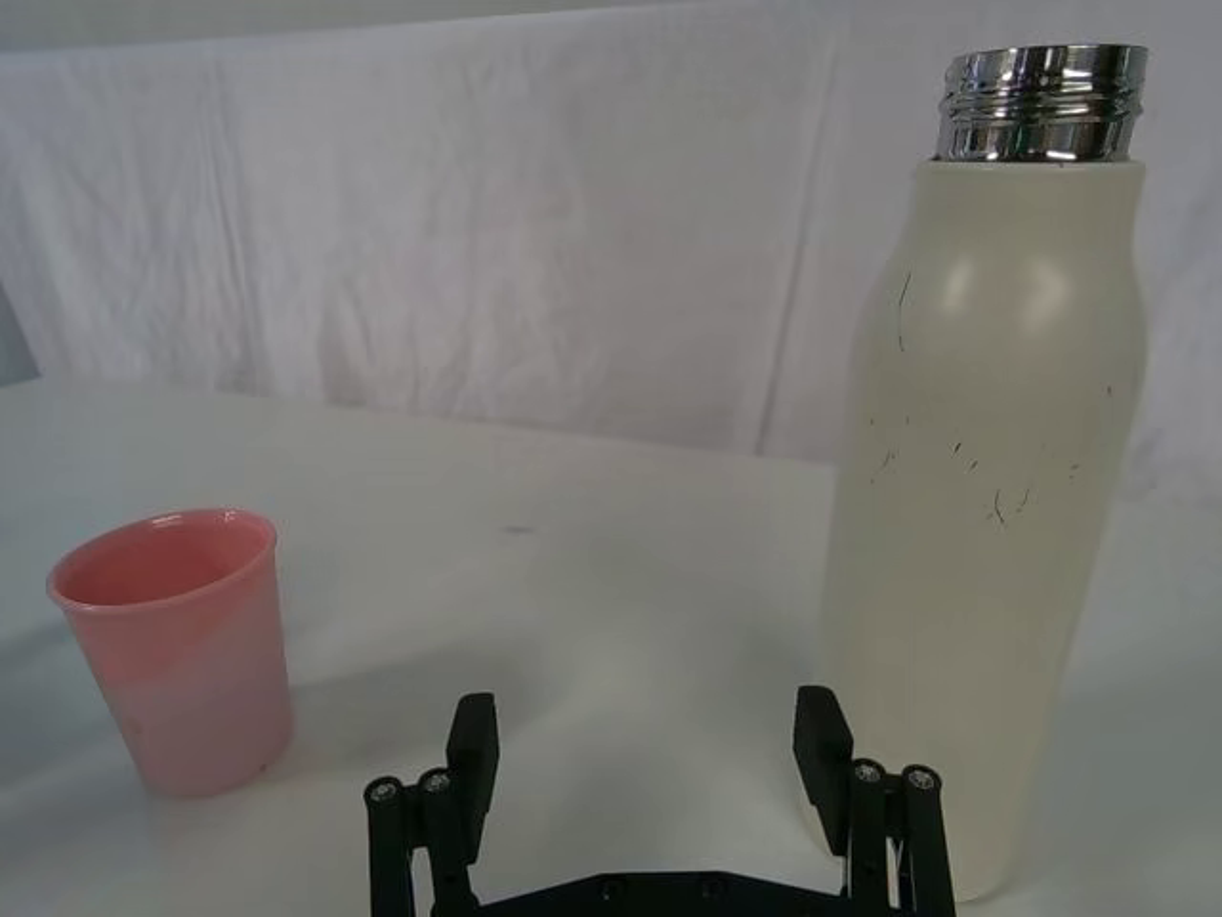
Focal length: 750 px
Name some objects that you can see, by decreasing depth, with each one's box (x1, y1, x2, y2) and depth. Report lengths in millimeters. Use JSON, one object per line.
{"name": "white curtain", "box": [0, 0, 1222, 502], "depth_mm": 576}
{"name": "pink plastic cup", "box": [48, 508, 292, 797], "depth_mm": 227}
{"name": "cream metal bottle", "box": [817, 46, 1146, 900], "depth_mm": 161}

